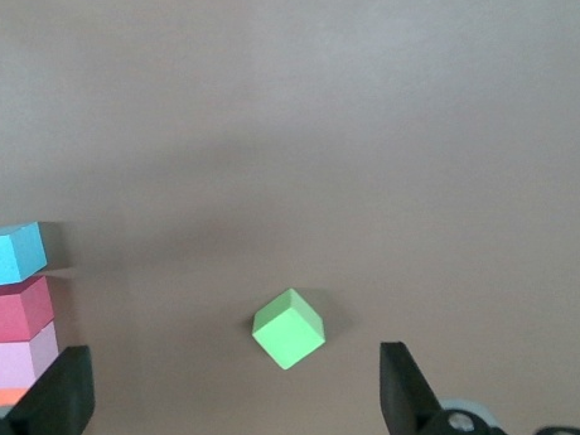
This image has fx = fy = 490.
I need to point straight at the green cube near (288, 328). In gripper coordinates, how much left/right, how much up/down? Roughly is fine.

Right 3 cm; down 17 cm

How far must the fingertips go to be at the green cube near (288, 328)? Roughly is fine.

Approx. 42 cm

